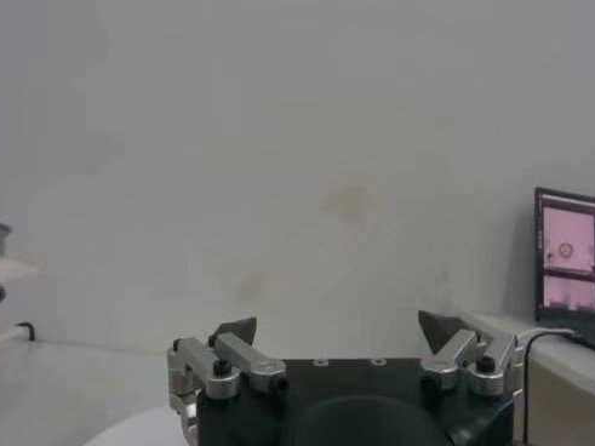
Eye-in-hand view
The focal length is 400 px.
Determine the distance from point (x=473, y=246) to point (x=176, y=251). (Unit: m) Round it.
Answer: 0.55
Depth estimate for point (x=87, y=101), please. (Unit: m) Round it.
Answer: 0.73
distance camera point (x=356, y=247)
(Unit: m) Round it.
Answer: 0.73
